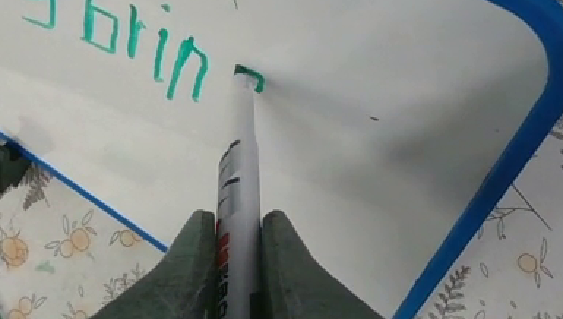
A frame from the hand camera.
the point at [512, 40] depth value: 13.4 cm
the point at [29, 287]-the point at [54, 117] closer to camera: the point at [54, 117]
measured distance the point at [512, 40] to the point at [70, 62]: 17.3 cm
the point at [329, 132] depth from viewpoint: 18.6 cm
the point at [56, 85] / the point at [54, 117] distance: 2.7 cm
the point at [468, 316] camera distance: 30.1 cm
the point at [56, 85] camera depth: 26.7 cm
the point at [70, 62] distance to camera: 24.6 cm
